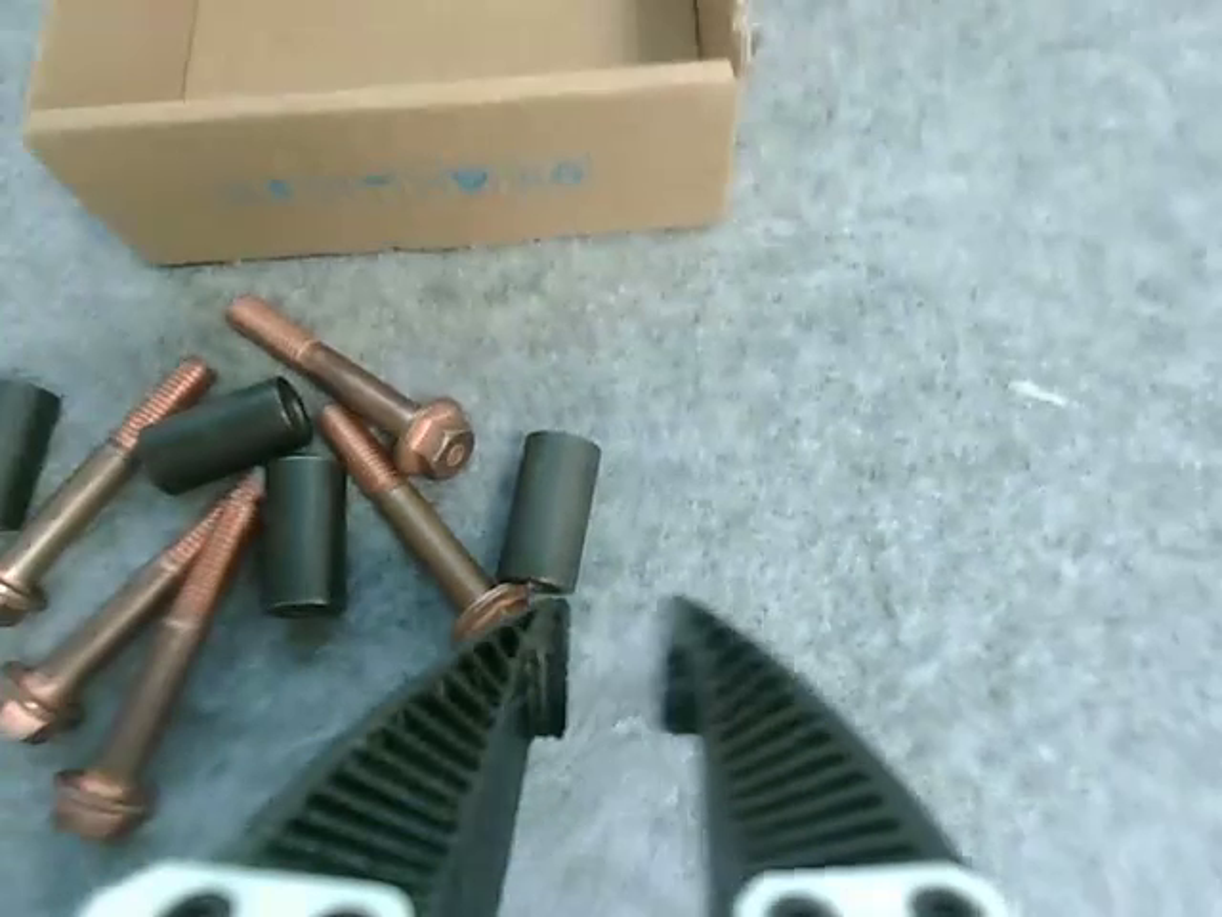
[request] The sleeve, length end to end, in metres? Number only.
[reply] 0.034
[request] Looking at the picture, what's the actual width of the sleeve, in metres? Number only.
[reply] 0.017
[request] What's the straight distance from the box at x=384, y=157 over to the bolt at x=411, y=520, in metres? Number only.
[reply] 0.080
